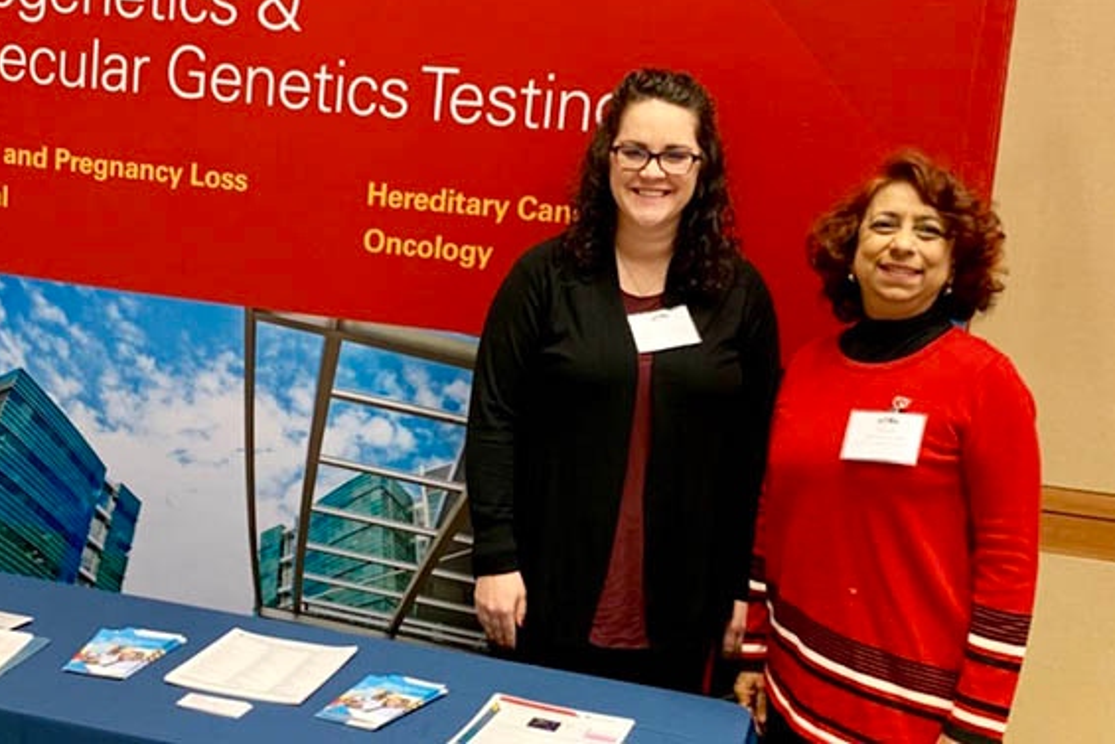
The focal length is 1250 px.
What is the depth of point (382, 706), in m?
1.842
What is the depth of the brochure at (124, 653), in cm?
197.6
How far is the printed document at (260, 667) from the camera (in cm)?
194.7
